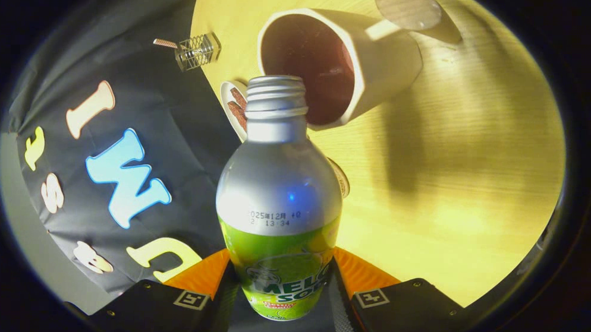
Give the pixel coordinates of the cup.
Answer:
[339, 66]

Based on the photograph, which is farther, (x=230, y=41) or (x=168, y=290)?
(x=230, y=41)

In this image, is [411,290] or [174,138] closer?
[411,290]

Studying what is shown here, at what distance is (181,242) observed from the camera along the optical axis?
2.086 ft

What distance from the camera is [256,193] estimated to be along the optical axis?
0.251 ft

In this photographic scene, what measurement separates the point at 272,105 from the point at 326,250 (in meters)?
0.088

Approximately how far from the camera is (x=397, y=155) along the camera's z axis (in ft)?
0.762

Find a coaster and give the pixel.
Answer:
[408, 7]

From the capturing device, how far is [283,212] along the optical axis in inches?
2.99

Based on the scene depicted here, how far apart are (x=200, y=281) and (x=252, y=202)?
0.068m

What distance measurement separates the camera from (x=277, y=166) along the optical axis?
8.0cm

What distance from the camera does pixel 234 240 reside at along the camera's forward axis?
3.40 inches

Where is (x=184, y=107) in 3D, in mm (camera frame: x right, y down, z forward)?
(-429, -270, 643)

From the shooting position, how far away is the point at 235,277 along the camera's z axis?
11.2cm

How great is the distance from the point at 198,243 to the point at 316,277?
752mm

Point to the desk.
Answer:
(461, 157)

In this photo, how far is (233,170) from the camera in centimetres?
8.4

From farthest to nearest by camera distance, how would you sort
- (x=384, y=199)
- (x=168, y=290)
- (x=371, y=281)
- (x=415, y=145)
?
(x=384, y=199)
(x=415, y=145)
(x=371, y=281)
(x=168, y=290)

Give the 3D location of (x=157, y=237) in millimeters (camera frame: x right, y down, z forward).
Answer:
(-556, 335, 596)

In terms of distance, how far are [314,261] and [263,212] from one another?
1.78 inches
